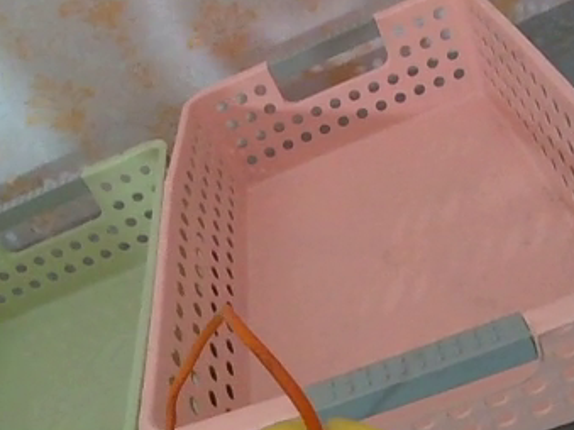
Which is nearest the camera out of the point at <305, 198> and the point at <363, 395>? the point at <363, 395>
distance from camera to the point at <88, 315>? approx. 0.46 metres
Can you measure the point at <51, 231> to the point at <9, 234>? approx. 0.03 metres
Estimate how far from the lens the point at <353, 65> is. approx. 0.46 metres
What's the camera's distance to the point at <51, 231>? approx. 0.46 metres
